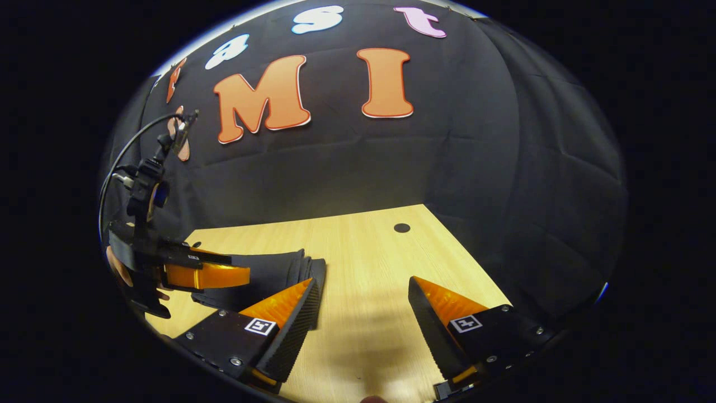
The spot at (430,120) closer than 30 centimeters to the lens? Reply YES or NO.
NO
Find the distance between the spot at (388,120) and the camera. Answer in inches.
Roughly 19.9 inches
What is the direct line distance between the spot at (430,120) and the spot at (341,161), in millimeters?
Roughly 348 millimeters
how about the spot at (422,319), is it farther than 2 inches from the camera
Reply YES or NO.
YES
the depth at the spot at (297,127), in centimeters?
Roughly 49.3 centimeters
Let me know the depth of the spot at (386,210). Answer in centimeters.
Roughly 72.7 centimeters
